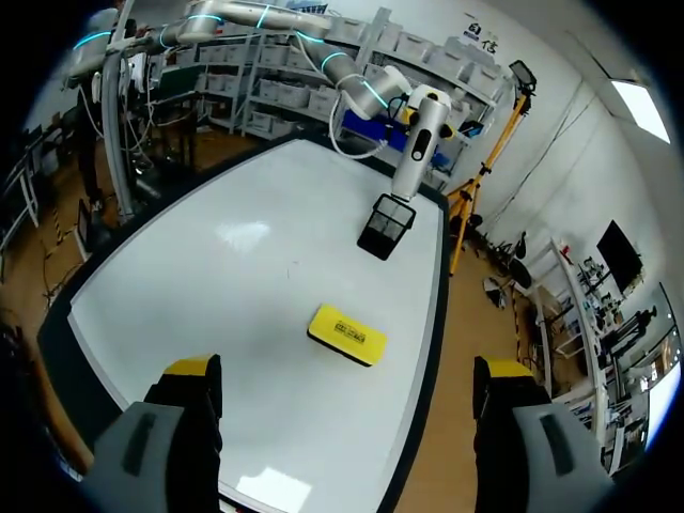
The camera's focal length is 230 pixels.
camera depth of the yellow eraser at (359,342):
30.2 cm
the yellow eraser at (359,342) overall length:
10.8 cm
